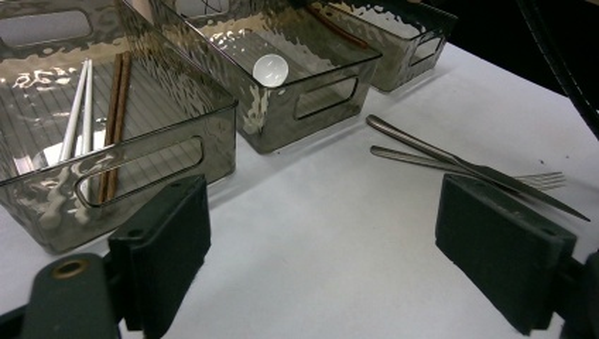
The point at (495, 48) vs the point at (230, 72): is the first one farther from the camera? Yes.
What's the as-the-crow-flies distance from the point at (249, 13) to the point at (82, 127)? Reply in plain English. Close to 30.1 cm.
Not the pixel distance, the real one: how far is the point at (311, 133) from the point at (495, 48)? Reply in plain English. Around 51.1 cm, point to point.
How far back from the lens is the point at (311, 133)? Reply in plain English. It's roughly 33.0 cm from the lens.
Give me the depth of the point at (20, 60). Reply in plain English. 33.2 cm.
the point at (249, 13) or the point at (332, 34) nearer to camera
Reply in plain English. I'd say the point at (332, 34).
From where this photo was taken, how far away is the point at (82, 127)? Reply in plain English. Maybe 29.1 cm.
